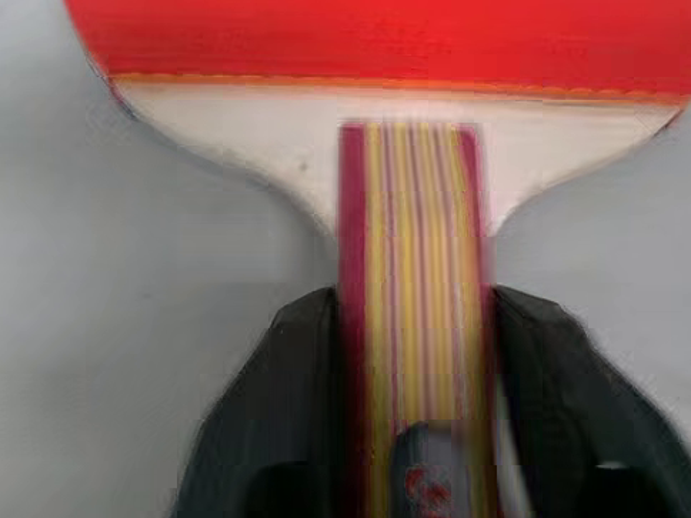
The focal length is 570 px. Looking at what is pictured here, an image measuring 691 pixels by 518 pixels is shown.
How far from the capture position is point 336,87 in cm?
10.7

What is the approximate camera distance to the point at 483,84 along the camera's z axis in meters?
0.110

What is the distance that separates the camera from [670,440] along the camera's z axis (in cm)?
6.3

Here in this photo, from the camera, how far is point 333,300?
0.088m

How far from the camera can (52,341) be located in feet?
0.344

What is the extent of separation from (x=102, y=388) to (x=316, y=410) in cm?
5.5

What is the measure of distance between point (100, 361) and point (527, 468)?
7.6 cm

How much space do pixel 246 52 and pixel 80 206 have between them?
0.045m

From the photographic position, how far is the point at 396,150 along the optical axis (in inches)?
3.95

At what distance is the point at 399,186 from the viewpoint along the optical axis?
0.316ft

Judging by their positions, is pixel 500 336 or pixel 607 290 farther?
pixel 607 290

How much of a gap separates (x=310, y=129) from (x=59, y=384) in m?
0.065

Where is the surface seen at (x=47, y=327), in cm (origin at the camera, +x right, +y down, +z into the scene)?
(-5.6, 1.3, 10.6)

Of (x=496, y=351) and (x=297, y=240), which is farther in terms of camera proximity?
(x=297, y=240)

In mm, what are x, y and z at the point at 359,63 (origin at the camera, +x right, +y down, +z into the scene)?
(3, -38, 109)

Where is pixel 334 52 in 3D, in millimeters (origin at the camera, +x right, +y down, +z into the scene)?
(-2, -40, 109)

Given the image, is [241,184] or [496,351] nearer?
[496,351]

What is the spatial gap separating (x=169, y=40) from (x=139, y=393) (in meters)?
0.066

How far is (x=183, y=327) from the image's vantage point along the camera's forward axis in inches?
4.19

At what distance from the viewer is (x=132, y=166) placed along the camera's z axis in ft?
0.385

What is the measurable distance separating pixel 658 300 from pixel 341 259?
0.070 meters
